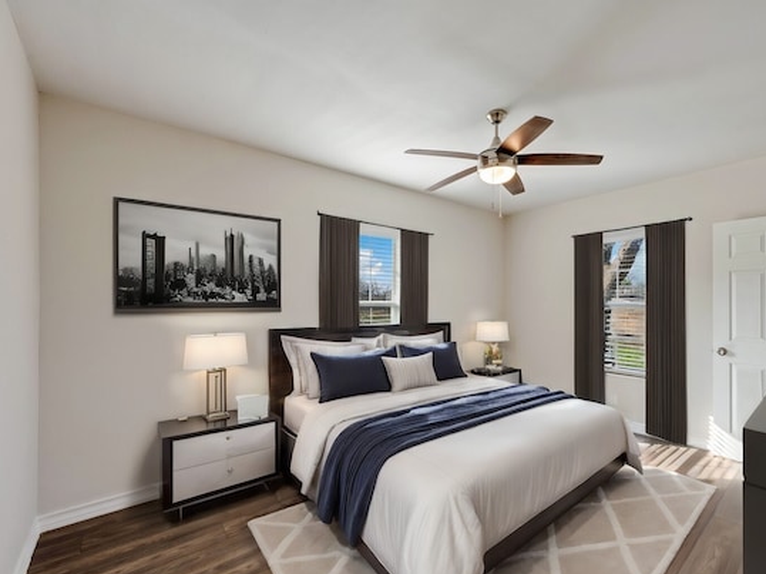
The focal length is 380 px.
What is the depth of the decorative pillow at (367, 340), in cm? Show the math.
Endpoints: (350, 340), (383, 338)
True span ~ 32.6 cm
Span in the image = sqrt((383 - 350)**2 + (340 - 338)**2) = 33 px
Distance from the camera = focal length * true span / span in the image = 380 * 32.6 / 33 = 375.4 cm
